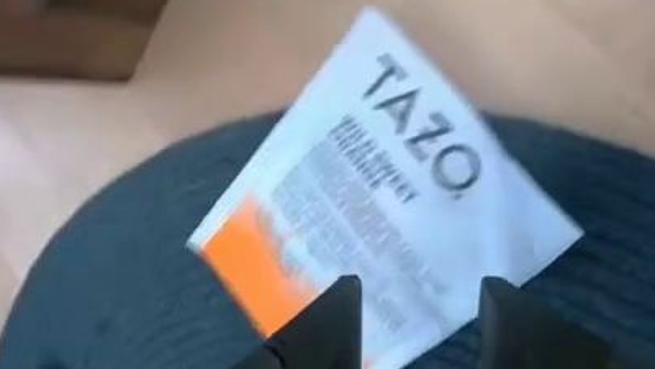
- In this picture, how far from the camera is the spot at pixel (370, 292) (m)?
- 0.131 m
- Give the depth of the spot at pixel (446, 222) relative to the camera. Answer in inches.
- 4.7 in
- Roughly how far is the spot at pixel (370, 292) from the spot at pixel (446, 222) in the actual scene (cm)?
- 2.7 cm
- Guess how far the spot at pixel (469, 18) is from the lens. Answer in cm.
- 11.7 cm
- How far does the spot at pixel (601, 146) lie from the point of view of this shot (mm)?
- 104 mm
